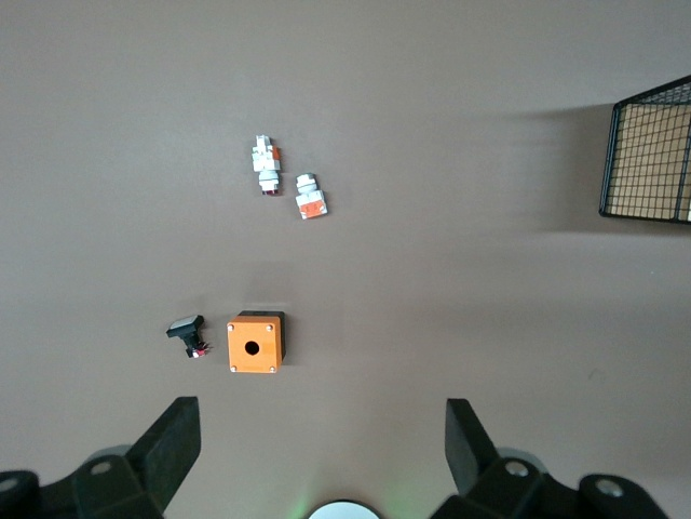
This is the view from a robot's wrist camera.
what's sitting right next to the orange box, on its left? a small black part with a grey top is just to the left of the orange box.
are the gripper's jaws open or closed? the gripper's jaws are open, with a wide gap between them.
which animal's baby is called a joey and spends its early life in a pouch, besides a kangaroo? a koala's baby is also called a joey and grows in its mother's pouch.
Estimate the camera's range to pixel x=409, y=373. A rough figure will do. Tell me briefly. Measured from the camera, pixel x=409, y=373 is 0.67 m away.
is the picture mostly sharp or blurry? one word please sharp
